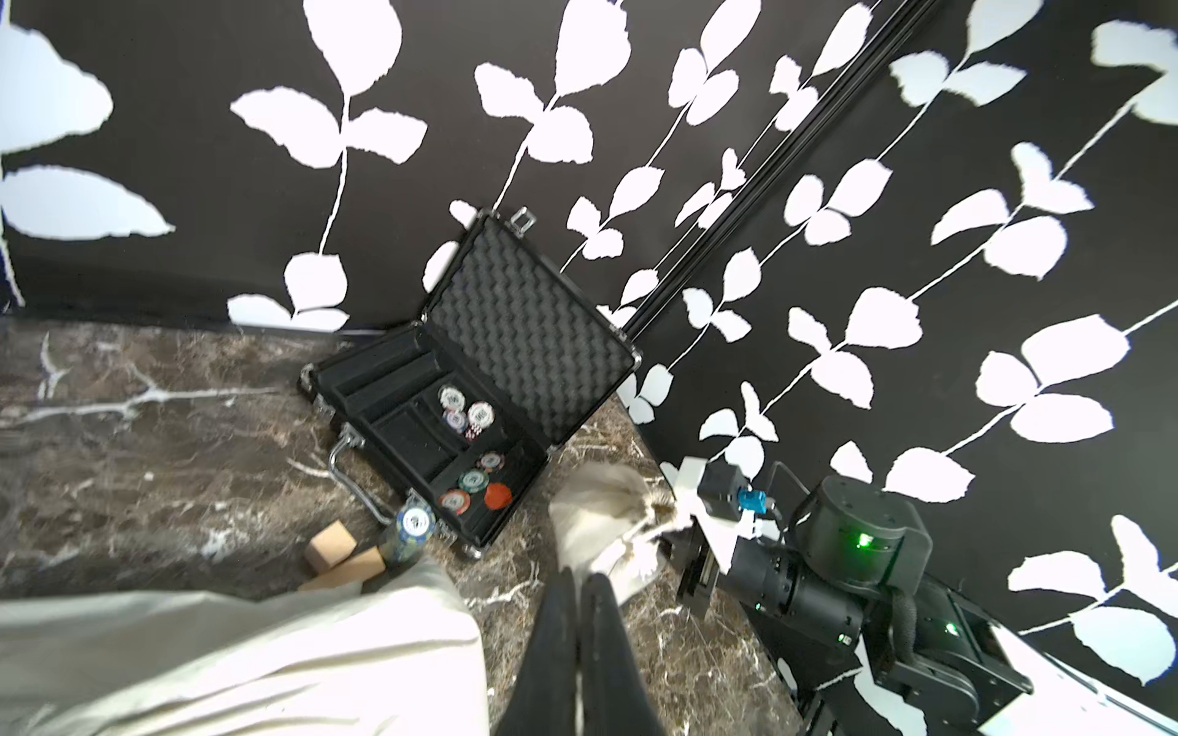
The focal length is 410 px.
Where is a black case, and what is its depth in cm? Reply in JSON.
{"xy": [509, 335], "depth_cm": 63.1}
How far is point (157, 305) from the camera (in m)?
0.473
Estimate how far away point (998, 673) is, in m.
0.278
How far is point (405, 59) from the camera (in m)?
0.414
